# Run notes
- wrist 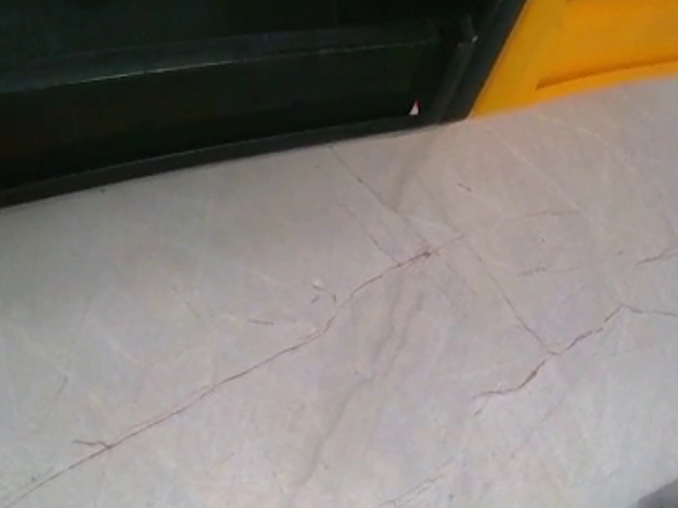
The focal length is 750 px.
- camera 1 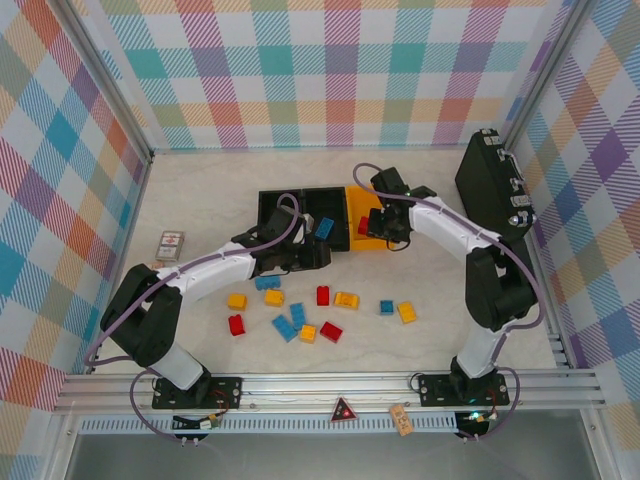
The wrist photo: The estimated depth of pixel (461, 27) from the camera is 6.0 in.
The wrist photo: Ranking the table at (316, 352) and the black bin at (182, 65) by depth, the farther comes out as the table.
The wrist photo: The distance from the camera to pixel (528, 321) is 8.9 in.
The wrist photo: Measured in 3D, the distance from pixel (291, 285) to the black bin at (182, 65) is 2.9 in.
